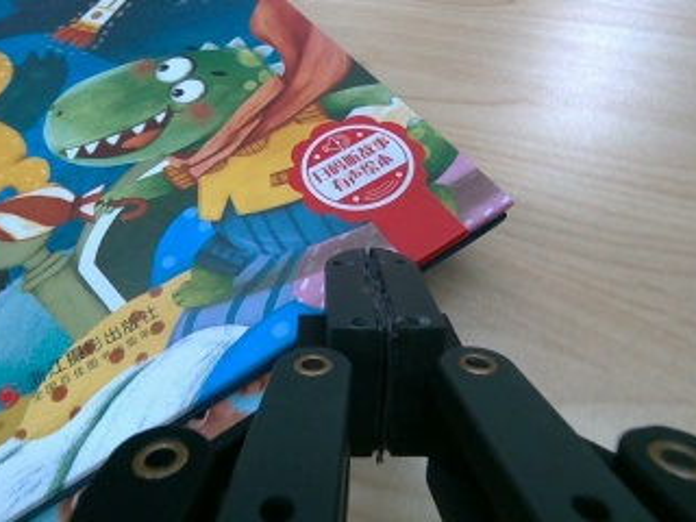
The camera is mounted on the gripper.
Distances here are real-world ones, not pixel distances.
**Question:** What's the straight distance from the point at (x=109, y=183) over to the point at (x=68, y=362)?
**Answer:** Approximately 4.8 cm

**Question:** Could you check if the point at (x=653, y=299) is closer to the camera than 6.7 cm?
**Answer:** No

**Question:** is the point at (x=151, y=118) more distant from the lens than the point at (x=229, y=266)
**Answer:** Yes

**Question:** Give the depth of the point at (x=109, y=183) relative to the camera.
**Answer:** Approximately 11.6 cm

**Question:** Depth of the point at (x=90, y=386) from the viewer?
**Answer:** Approximately 8.5 cm

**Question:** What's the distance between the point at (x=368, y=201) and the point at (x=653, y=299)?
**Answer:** Approximately 9.0 cm

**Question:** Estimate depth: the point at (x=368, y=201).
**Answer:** Approximately 10.7 cm

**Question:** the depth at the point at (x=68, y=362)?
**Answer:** Approximately 8.8 cm

